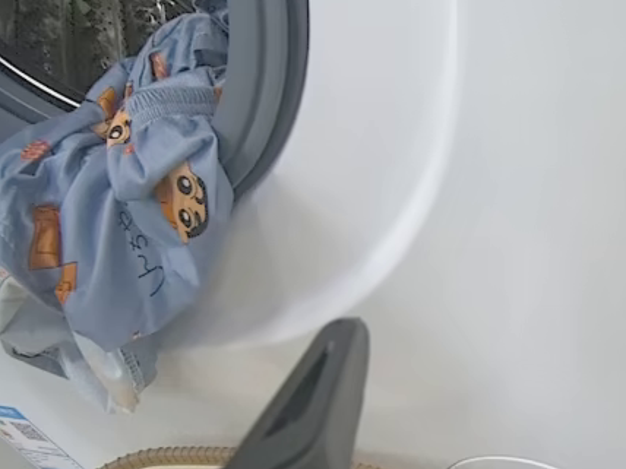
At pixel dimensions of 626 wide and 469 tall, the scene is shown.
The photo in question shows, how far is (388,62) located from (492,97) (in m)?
0.048

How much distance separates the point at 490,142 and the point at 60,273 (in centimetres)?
23.2

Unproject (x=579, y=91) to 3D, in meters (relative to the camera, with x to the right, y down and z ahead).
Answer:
(0.087, -0.047, 0.223)

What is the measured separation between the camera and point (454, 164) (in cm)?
26.8

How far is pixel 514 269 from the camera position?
0.947 feet

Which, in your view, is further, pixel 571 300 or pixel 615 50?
pixel 571 300

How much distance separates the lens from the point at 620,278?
26.7 centimetres

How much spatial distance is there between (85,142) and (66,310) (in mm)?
88

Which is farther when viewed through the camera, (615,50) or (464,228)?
(464,228)

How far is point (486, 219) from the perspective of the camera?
278 mm

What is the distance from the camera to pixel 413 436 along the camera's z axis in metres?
0.404

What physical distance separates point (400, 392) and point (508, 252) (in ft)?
0.422

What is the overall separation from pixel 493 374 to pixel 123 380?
20.4 cm

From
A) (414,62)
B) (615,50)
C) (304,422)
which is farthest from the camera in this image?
(414,62)

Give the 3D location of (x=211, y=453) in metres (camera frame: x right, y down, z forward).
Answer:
(-0.059, 0.137, 0.469)

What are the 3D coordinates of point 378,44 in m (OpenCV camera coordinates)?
(0.025, -0.071, 0.268)

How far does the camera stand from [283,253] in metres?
0.374

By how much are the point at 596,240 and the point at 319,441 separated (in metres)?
0.214

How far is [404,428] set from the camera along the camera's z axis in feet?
1.324

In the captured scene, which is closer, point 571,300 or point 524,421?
point 571,300

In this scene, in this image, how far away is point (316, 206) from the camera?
0.342 m

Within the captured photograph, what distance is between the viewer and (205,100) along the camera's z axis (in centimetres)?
35.3

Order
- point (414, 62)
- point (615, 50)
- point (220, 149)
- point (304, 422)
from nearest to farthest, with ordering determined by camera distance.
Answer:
1. point (304, 422)
2. point (615, 50)
3. point (414, 62)
4. point (220, 149)
